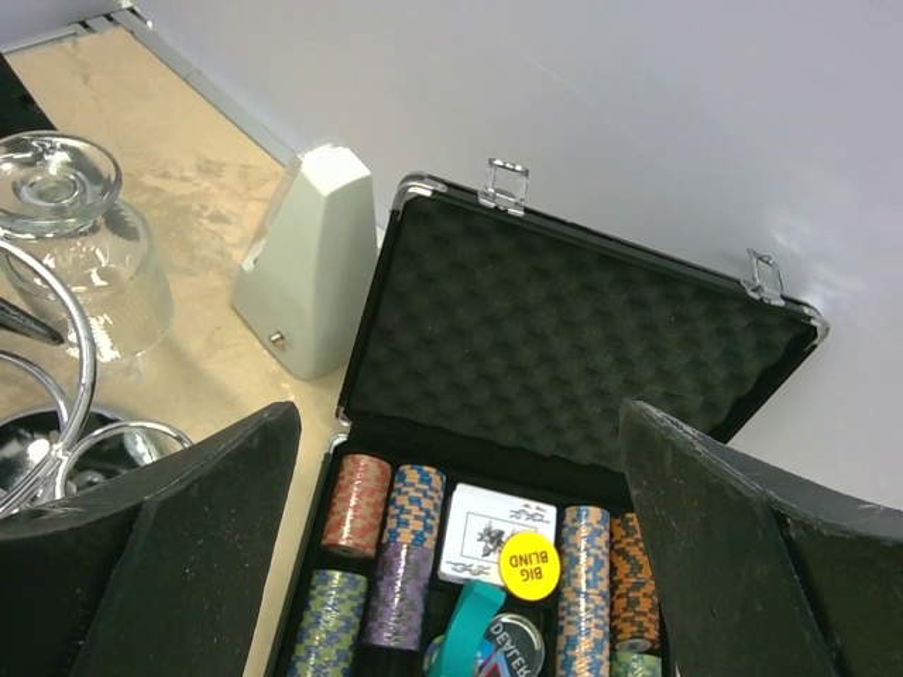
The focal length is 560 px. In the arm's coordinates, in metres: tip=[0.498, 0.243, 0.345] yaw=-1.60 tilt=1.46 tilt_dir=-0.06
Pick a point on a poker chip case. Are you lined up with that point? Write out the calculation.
Poker chip case: at (515, 320)
Going straight down, the gripper lands at: (340, 587)
Error right in the image ≈ 0.086 m
Error up in the image ≈ 0.158 m
Image right, in the arm's axes = (cos(yaw), sin(yaw)) = (cos(-1.60), sin(-1.60)) = (-0.029, -1.000)
Image up, in the arm's axes = (-sin(yaw), cos(yaw)) = (1.000, -0.029)
Move = error right × image right + error up × image up = 0.086 × (-0.029, -1.000) + 0.158 × (1.000, -0.029) = (0.156, -0.091) m
New position = tip + move = (0.498, 0.243) + (0.156, -0.091) = (0.654, 0.152) m
Length of the move = √(0.156² + (-0.091)²) = 0.181 m
Lined up (within 0.02 m)? 0.181 ≥ 0.02, so no
